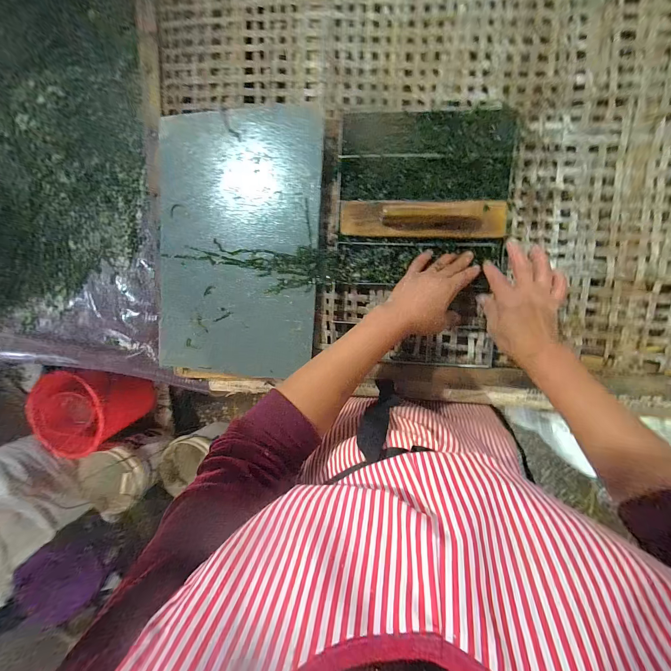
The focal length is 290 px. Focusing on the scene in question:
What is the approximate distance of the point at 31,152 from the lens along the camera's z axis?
540mm

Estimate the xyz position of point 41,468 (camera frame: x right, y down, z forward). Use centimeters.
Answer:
(-120.2, 54.5, 116.9)

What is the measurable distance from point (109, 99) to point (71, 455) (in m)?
1.372

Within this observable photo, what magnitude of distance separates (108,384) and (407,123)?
57.69 inches

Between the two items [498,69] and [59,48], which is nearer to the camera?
[498,69]

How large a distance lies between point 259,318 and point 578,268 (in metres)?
0.487

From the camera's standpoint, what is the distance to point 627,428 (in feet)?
0.962

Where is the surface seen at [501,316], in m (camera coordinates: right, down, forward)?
(0.221, -0.025, 0.381)

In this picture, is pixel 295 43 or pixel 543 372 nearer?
pixel 543 372

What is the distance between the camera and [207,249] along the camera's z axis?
47.9 centimetres

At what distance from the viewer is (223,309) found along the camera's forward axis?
48.5cm

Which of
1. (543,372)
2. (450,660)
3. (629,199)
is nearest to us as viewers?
(450,660)

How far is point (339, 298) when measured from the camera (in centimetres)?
46.3

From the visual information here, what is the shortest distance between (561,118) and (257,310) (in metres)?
0.524

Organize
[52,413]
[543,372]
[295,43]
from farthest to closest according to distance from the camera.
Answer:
[52,413] → [295,43] → [543,372]

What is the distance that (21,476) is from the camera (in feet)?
3.335

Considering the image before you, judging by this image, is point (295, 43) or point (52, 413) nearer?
point (295, 43)

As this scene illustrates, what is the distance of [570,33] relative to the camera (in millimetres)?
393

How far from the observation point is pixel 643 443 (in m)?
0.285

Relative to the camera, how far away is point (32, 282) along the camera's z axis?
2.100ft

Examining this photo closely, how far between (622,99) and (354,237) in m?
0.402

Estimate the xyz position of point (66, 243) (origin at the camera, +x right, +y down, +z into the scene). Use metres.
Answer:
(-0.570, -0.194, 0.606)

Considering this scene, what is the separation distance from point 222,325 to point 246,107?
1.147ft
